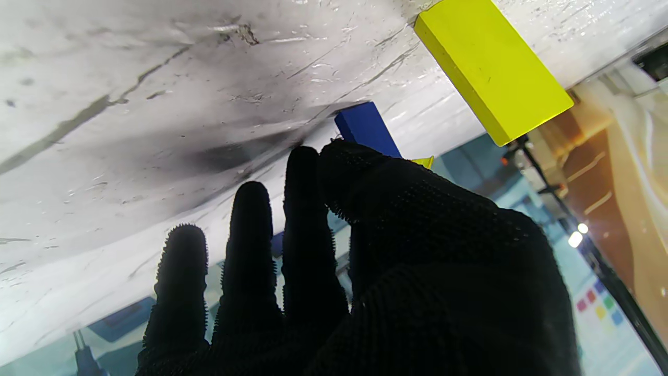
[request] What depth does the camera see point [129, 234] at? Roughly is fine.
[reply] Roughly 12 centimeters
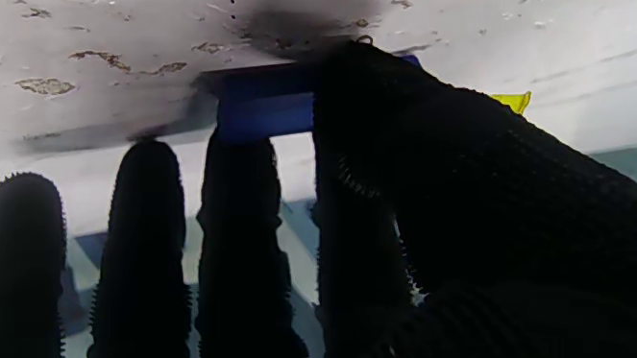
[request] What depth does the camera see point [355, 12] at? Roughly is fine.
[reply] Roughly 9 centimeters
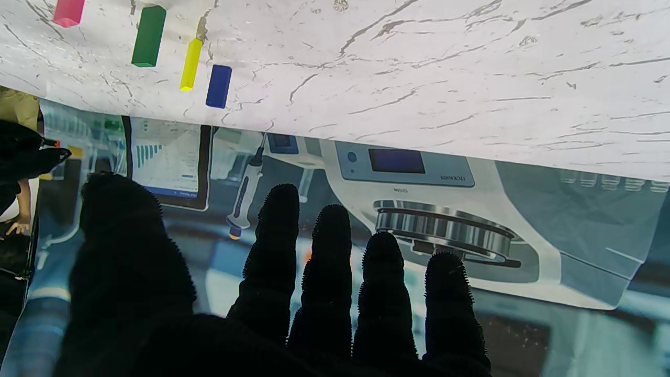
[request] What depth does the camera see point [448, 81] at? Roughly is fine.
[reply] Roughly 24 centimeters
